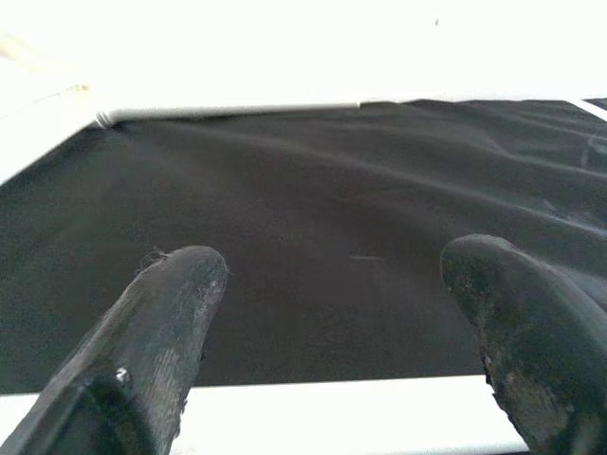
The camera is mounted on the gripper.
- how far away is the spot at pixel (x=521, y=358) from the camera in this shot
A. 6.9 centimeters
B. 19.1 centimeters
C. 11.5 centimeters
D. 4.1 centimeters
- A
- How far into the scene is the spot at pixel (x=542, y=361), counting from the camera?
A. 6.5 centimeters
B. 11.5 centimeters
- A
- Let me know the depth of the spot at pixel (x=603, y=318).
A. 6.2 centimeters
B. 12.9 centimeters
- A
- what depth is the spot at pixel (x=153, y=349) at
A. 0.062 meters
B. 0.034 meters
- A
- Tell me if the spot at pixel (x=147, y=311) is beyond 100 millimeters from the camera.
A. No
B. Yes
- A
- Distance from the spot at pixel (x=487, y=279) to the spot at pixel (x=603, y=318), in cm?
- 2.1 centimeters
